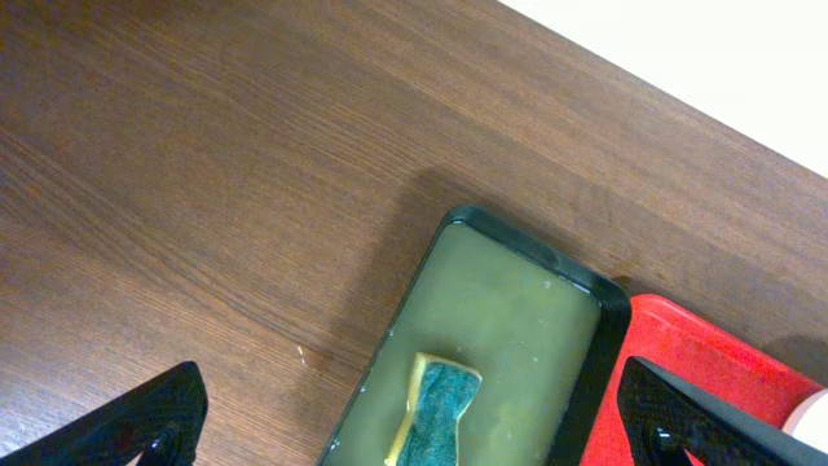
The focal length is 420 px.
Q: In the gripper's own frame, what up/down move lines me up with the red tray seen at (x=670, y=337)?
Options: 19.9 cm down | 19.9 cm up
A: 19.9 cm down
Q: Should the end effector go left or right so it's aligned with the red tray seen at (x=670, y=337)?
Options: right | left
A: right
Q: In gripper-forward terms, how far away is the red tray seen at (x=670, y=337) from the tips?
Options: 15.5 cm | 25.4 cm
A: 25.4 cm
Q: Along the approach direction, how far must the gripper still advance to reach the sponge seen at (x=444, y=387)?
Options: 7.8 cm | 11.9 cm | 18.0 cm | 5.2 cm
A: 18.0 cm
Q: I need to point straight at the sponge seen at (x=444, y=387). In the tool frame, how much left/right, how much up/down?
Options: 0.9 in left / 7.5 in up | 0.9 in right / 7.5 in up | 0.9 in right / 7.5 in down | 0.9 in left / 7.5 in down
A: 0.9 in right / 7.5 in down
